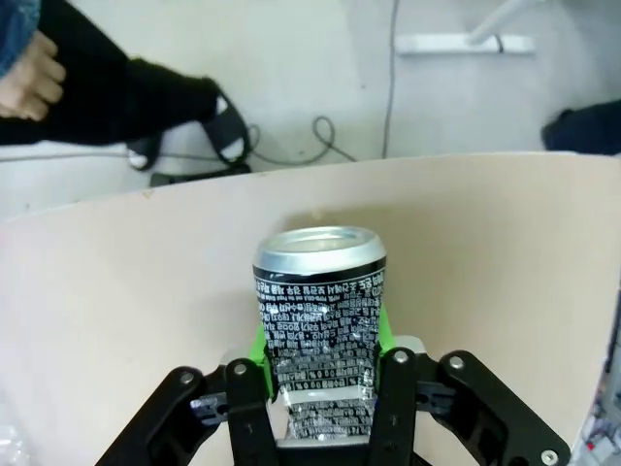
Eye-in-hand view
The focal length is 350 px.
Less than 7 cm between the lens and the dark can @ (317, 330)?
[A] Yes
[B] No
[B]

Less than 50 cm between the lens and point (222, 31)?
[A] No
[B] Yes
[A]

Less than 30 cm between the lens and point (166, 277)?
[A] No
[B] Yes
[B]

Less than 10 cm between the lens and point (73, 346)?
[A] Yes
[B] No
[B]

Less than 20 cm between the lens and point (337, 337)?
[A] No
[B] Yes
[B]

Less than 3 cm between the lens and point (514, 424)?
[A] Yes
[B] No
[B]

